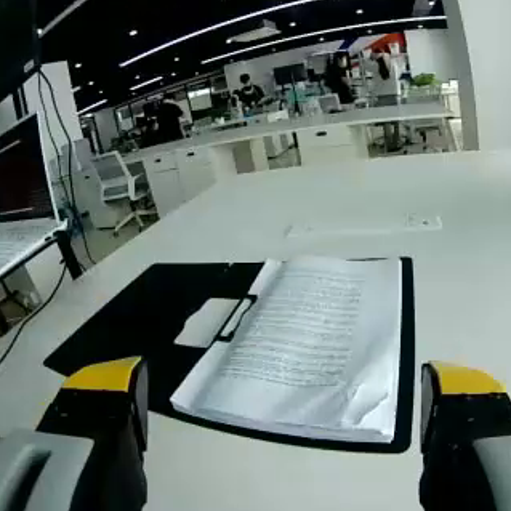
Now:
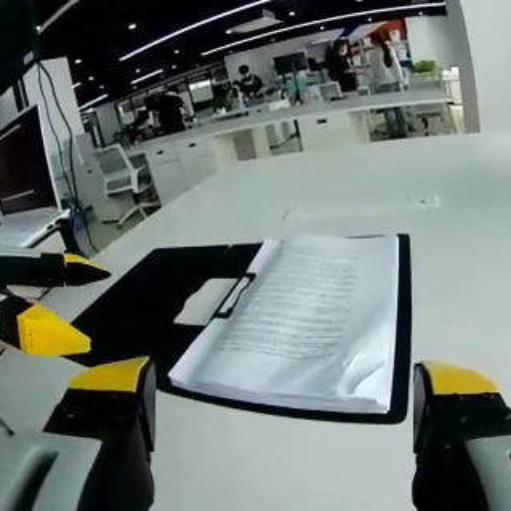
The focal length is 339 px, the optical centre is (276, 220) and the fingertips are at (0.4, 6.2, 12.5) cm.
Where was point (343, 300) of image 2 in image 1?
[346, 326]
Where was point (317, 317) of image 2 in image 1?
[321, 344]
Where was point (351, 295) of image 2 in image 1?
[354, 321]
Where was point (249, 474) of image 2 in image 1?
[253, 502]
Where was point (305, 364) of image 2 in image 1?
[309, 393]
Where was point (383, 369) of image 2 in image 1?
[387, 400]
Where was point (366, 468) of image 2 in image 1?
[368, 498]
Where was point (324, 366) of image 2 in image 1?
[328, 395]
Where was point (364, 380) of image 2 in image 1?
[368, 411]
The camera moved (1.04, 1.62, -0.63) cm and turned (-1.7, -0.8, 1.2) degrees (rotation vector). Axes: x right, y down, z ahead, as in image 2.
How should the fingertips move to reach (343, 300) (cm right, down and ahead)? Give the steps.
In image 1: (346, 326)
Lens distortion: too large to triangulate
Estimated depth ~ 37.3 cm
Right of the camera ~ 7.7 cm
Down from the camera ~ 9.1 cm
From the fingertips = (right, down, depth) - fingertips = (7.7, 9.1, 37.3) - (0.4, 6.2, 12.5) = (7.3, 2.9, 24.8) cm
Between the fingers? no
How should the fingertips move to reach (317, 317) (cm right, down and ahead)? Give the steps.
In image 1: (321, 344)
Lens distortion: too large to triangulate
Estimated depth ~ 35.1 cm
Right of the camera ~ 4.5 cm
Down from the camera ~ 10.5 cm
From the fingertips = (right, down, depth) - fingertips = (4.5, 10.5, 35.1) - (0.4, 6.2, 12.5) = (4.1, 4.3, 22.6) cm
Between the fingers? no
